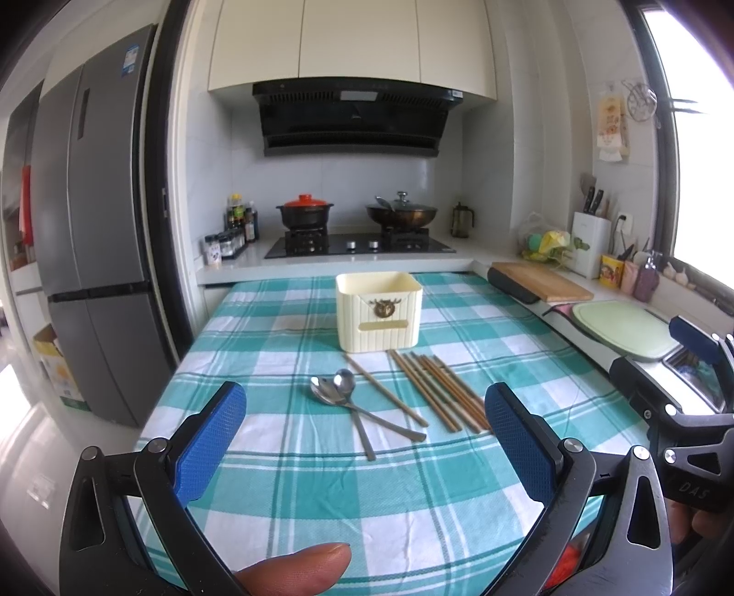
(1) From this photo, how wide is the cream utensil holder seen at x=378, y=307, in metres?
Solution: 0.160 m
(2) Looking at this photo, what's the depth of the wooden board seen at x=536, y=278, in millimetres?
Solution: 751 mm
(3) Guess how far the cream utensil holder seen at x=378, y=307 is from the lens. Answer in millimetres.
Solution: 520 mm
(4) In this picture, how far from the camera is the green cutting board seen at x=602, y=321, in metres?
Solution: 0.495 m
